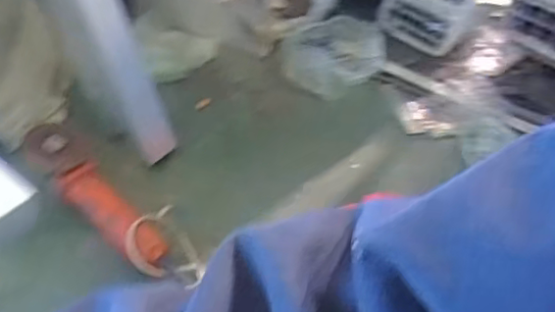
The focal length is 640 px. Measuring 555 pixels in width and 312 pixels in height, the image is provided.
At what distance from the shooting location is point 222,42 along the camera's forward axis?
1.26 m

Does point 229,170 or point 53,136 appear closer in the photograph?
point 53,136

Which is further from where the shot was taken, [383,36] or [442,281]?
[383,36]

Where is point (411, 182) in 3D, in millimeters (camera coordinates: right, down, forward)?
(218, 46, 1078)

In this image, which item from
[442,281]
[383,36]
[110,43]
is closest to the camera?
[442,281]

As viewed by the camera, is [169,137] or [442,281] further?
[169,137]

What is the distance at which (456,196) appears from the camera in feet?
0.79

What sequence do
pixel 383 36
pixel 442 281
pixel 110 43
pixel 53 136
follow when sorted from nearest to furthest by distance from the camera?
pixel 442 281 < pixel 53 136 < pixel 110 43 < pixel 383 36

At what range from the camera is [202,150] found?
107.2 centimetres

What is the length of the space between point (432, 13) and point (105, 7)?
21.71 inches

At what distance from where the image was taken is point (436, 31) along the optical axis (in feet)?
3.81

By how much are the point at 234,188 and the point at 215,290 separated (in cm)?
80.4

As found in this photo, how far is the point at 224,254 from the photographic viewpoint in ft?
0.87

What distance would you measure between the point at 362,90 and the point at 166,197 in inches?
17.71

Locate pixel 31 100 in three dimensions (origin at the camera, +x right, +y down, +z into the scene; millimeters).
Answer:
(-404, -91, 1031)

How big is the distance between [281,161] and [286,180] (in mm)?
45

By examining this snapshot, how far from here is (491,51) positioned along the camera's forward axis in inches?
48.94

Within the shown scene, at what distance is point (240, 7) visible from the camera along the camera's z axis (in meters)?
1.22

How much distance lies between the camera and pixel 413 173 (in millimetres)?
1079

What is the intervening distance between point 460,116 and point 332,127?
22.4cm

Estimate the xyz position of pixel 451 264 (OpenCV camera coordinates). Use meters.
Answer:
(0.058, 0.036, 0.218)

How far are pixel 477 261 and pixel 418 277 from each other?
2.0 cm

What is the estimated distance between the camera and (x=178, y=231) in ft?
3.03
